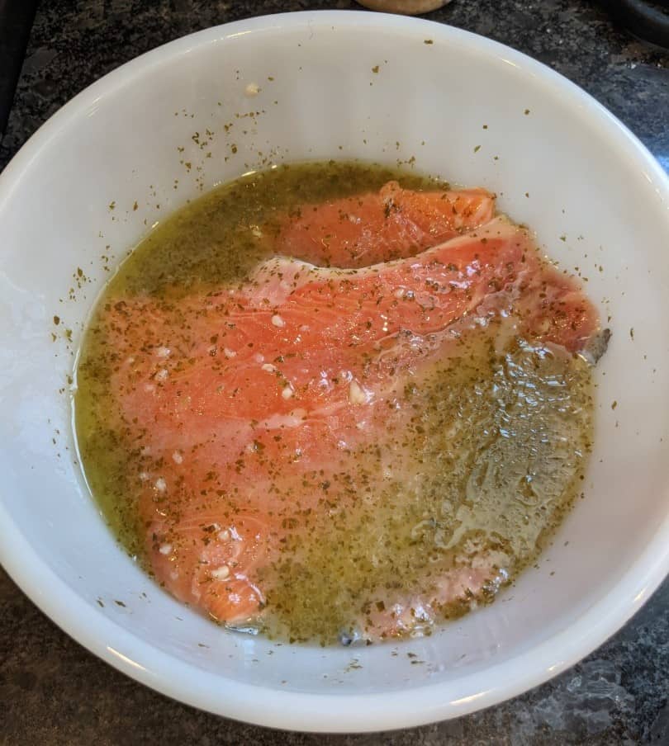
> How much is the width of the raw salmon fillet near <304, 399>? Tell me briefly.
About 117 mm, judging by the image.
> How far does the raw salmon fillet near <304, 399> lie from the point of view of this shot? Tell me briefly.
325 mm from the camera.
